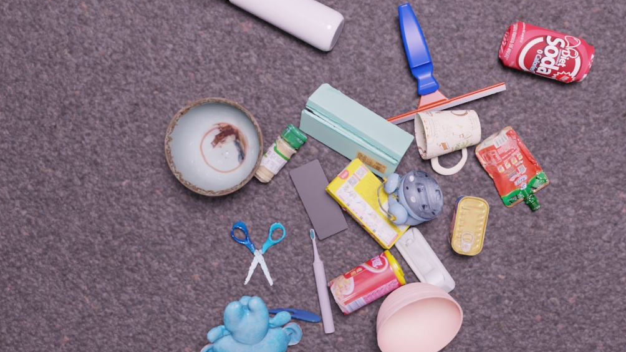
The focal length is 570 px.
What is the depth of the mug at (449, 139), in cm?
98.5
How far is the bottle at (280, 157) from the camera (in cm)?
99.3
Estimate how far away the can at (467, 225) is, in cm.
99.4
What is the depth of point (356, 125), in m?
0.949
